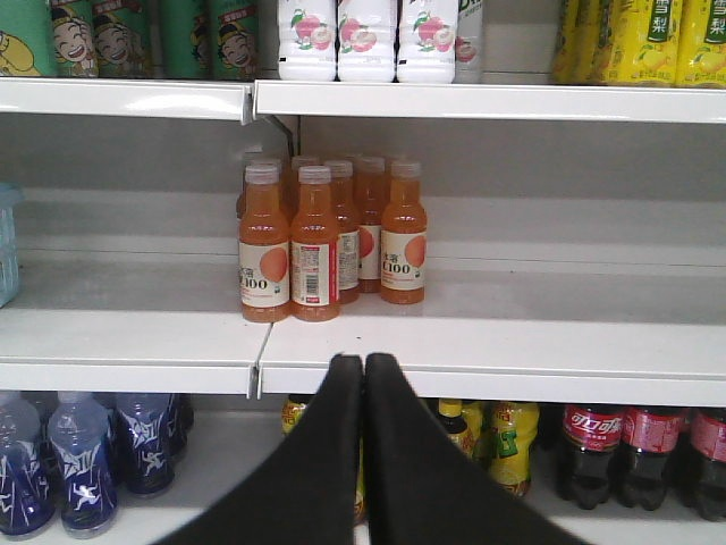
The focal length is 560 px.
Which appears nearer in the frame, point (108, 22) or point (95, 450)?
point (108, 22)

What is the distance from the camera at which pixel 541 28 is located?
0.821m

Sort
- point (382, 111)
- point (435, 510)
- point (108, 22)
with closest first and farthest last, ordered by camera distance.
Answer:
point (435, 510), point (382, 111), point (108, 22)

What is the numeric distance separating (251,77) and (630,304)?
0.622m

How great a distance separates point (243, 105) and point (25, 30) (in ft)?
0.755

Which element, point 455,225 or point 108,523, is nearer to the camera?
point 108,523

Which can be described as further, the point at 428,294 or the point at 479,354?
the point at 428,294

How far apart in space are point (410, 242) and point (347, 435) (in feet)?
2.232

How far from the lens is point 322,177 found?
0.688m

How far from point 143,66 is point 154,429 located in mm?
509

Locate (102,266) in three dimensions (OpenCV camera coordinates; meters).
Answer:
(-0.413, 0.017, 0.904)

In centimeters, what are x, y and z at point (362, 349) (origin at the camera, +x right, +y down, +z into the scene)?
(0.1, 11.0, 65.9)

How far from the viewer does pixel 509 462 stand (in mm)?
808

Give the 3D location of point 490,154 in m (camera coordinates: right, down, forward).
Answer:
(0.204, -0.159, 0.889)

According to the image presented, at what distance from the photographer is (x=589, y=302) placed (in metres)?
0.809

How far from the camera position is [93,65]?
64.9 centimetres

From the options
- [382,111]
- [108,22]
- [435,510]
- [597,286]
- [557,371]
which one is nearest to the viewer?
[435,510]

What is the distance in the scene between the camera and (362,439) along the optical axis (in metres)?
0.100

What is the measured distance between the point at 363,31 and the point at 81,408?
575 mm

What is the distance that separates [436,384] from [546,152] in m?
0.456

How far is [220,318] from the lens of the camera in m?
0.730

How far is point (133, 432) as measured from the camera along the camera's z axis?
795 mm

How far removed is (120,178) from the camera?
903 mm
